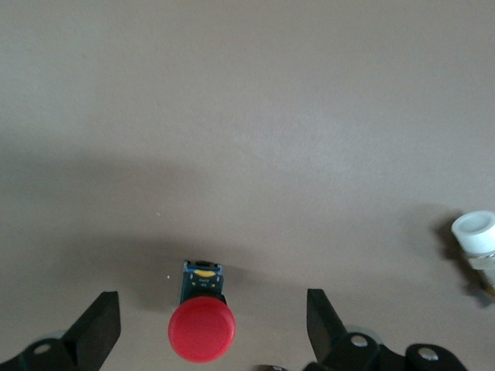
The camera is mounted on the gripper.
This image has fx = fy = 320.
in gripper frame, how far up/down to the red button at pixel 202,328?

Down: 23 mm.

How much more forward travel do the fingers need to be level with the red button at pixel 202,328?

10 mm.

